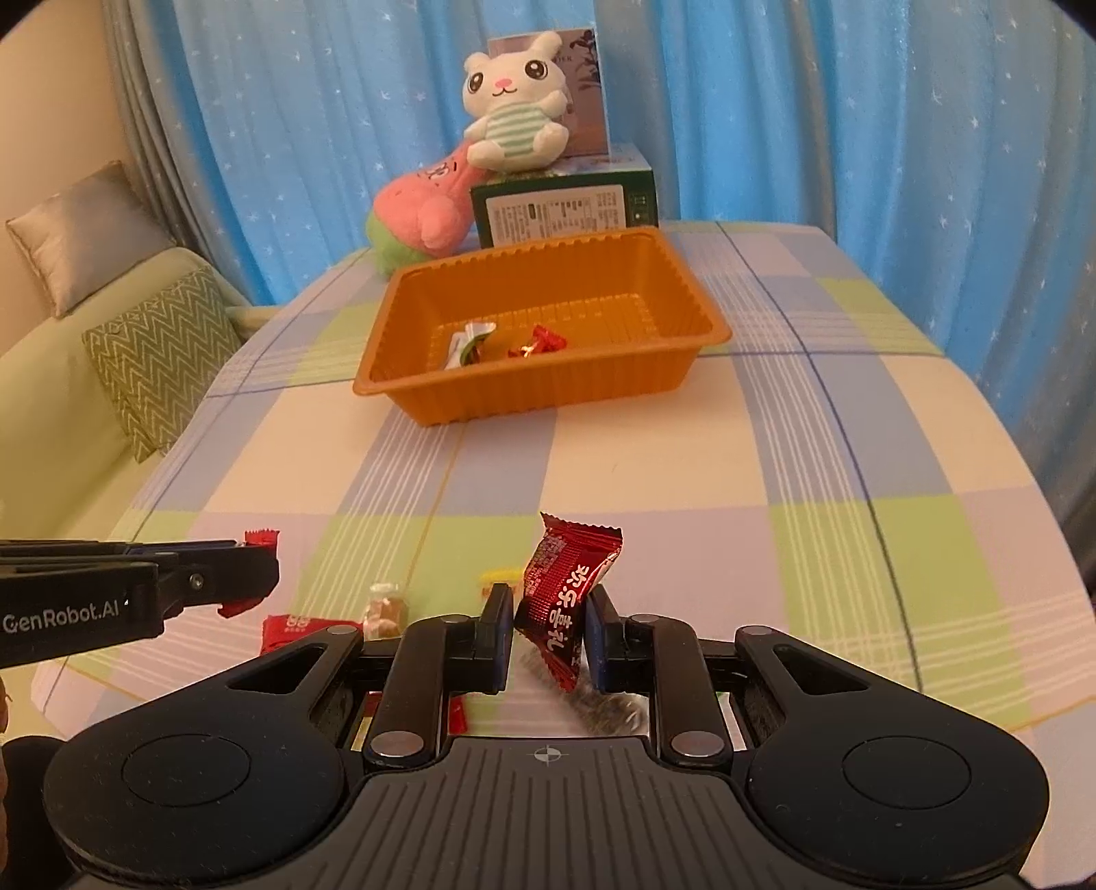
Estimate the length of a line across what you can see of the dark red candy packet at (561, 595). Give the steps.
True size ≈ 3.9 cm
Opposite edges: (543, 657), (584, 525)
Size in pixels = √((584 - 543)² + (657 - 525)²) = 138 px
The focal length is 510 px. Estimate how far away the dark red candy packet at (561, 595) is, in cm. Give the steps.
Distance from the camera = focal length · true size / size in pixels = 510 · 3.9 / 138 = 14.4 cm
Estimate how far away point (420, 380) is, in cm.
34.0
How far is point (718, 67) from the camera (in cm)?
60.1
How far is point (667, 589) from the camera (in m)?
0.273
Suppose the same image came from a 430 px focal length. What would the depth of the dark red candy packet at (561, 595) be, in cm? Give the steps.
Distance from the camera = focal length · true size / size in pixels = 430 · 3.9 / 138 = 12.2 cm
